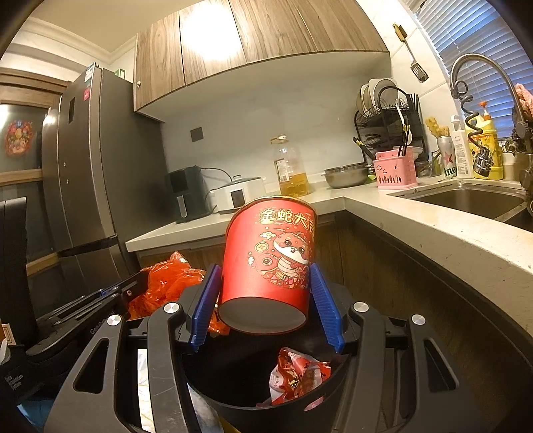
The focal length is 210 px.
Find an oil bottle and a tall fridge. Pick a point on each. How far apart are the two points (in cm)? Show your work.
Oil bottle: pixel (291, 173), depth ~ 103.1 cm
Tall fridge: pixel (104, 167), depth ~ 72.4 cm
Difference across the image ~ 88.5 cm
Depth difference = 103.1 - 72.4 = 30.7 cm
Straight-line distance = sqrt(difference across the image**2 + depth difference**2) = sqrt(88.5**2 + 30.7**2) = 93.7 cm
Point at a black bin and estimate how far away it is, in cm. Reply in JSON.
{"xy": [230, 369], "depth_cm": 28.2}
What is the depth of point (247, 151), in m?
1.24
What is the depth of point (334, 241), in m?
0.73
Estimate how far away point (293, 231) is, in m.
0.13
